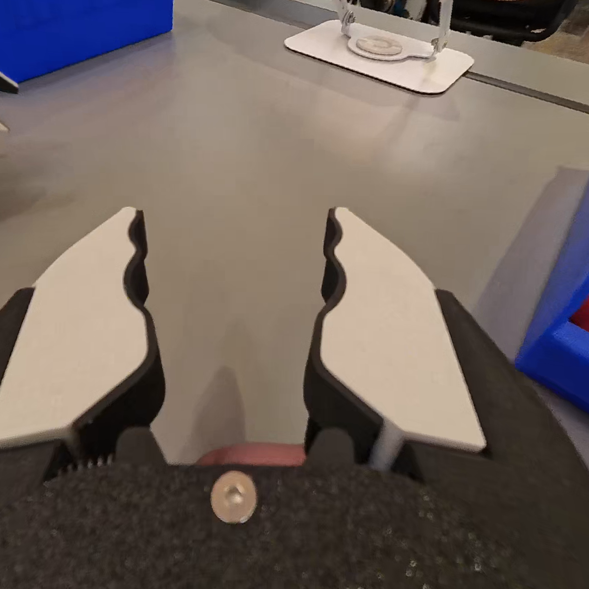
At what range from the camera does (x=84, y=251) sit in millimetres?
93

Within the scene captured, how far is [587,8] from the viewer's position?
3.47 meters

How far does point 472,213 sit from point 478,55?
37.4 centimetres

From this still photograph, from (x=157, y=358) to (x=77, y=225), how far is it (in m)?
0.22

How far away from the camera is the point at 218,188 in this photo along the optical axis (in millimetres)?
286

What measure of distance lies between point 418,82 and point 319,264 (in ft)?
1.09

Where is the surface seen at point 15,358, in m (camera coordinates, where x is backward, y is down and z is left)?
(-0.067, 0.012, 0.054)

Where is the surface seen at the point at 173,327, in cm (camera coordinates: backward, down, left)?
(-21.1, 1.7, 7.1)

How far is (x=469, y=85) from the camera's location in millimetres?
468

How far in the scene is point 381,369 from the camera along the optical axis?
0.08 meters

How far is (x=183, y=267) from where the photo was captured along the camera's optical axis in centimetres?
23.5

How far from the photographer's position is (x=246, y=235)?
0.857 feet

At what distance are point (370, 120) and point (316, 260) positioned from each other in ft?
0.70

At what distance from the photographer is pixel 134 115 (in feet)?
1.08

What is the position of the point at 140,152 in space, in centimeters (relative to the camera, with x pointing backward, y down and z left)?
(-29.7, -12.5, 13.6)

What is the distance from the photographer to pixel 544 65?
53.4 centimetres
